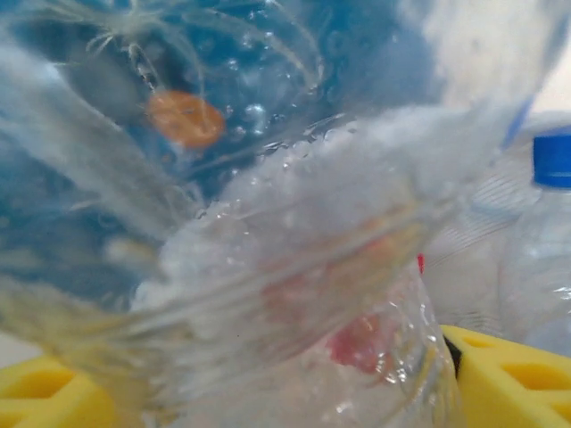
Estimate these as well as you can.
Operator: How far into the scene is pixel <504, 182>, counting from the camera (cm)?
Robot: Maybe 15.8 cm.
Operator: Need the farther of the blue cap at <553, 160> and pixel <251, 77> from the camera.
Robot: Pixel <251, 77> is deeper.
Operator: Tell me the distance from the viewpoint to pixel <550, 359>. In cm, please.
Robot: About 7.0 cm.
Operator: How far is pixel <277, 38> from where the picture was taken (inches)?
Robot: 8.5 in, roughly.
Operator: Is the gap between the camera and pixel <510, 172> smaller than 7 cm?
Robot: no
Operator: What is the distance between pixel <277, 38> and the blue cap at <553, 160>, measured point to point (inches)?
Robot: Around 6.5 in, point to point.
